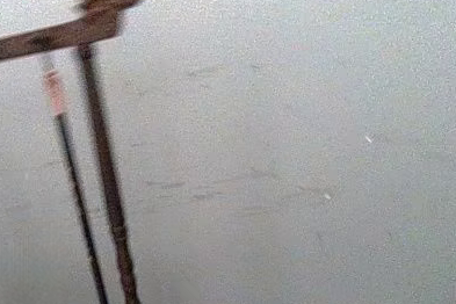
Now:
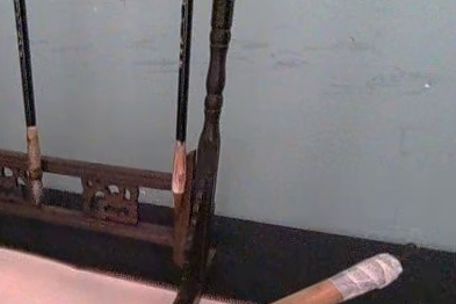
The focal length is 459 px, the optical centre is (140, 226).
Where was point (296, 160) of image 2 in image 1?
[235, 274]
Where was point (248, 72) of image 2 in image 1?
[172, 208]
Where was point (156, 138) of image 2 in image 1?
[106, 273]
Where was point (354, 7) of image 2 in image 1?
[247, 145]
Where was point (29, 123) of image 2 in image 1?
out of view
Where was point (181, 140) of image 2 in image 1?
out of view
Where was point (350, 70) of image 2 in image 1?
[259, 194]
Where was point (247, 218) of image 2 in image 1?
out of view
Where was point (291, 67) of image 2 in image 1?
[208, 199]
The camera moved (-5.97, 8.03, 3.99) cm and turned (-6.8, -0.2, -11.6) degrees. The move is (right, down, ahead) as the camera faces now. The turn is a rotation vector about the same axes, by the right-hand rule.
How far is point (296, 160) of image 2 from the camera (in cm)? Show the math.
Match in image 1: (235, 274)
Lens distortion: small
Corrected for the turn = (235, 274) rotated by (6.8, 0.2, 11.6) degrees = (230, 238)
Shift in y = 238 − 160 = 78 px
Pixels from centre = 238 − 226 = 12 px
Depth = (focal length × move down − pixels from centre × move ahead) / shift = (459 × 8.03 − 12 × 3.99) / 78 = (3685.77 − 47.88) / 78 = 3637.89 / 78 = 46.6 cm
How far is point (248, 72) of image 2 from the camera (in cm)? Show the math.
Match in image 1: (172, 208)
Lens distortion: small
Corrected for the turn = (172, 208) rotated by (6.8, 0.2, 11.6) degrees = (183, 160)
Shift in y = 160 − 72 = 88 px
Pixels from centre = 160 − 226 = -66 px
Depth = (focal length × move down − pixels from centre × move ahead) / shift = (459 × 8.03 − (-66) × 3.99) / 88 = (3685.77 − (-263.34)) / 88 = 3949.11 / 88 = 44.9 cm
